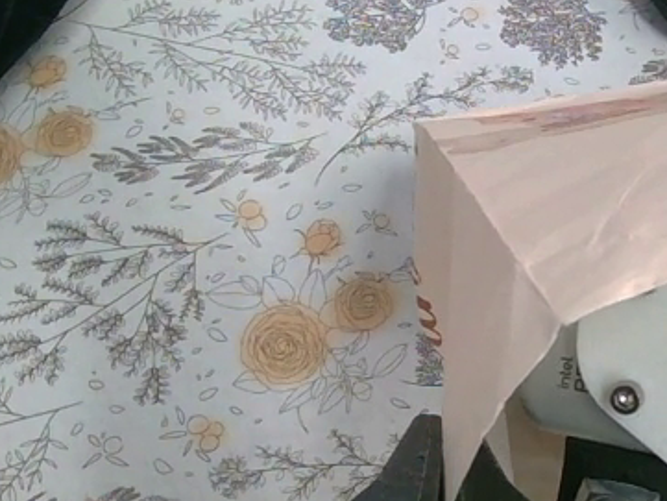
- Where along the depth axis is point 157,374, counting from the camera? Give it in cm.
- roughly 36.9 centimeters
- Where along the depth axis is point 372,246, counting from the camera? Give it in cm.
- roughly 38.7 centimeters
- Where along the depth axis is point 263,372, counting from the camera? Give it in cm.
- roughly 36.5 centimeters
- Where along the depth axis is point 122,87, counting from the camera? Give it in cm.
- roughly 43.9 centimeters
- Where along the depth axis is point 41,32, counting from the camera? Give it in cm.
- roughly 42.3 centimeters
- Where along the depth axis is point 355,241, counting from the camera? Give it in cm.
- roughly 38.9 centimeters
